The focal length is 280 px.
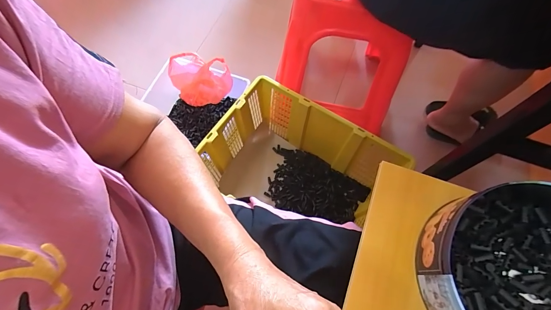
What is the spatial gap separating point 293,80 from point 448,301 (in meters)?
0.724

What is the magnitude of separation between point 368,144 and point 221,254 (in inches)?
22.78

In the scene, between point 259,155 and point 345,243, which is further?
point 259,155

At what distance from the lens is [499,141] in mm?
413

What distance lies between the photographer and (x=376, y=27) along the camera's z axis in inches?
23.02

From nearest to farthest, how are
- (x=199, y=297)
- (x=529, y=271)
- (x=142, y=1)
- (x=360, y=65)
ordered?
1. (x=529, y=271)
2. (x=199, y=297)
3. (x=360, y=65)
4. (x=142, y=1)

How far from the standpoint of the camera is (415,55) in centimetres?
112.0

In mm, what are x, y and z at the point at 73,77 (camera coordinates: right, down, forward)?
(-159, -61, 217)

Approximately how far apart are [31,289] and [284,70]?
0.801 meters

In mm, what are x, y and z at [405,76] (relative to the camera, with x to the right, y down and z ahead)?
(568, -340, 1205)

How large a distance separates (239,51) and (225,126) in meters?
0.969

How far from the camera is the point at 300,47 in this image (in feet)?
2.391

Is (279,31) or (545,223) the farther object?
(279,31)

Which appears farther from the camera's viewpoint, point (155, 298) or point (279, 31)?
point (279, 31)

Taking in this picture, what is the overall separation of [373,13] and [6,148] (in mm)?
625

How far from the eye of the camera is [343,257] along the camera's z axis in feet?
1.132

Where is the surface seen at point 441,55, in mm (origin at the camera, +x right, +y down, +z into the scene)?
(629, -376, 1049)

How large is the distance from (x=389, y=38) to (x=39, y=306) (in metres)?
0.679

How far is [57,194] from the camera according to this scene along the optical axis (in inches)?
6.94

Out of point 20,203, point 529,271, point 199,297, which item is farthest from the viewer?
point 199,297

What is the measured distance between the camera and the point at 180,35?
1742 millimetres

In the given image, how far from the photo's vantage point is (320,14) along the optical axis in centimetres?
61.9

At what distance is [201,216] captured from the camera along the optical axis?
0.872 ft
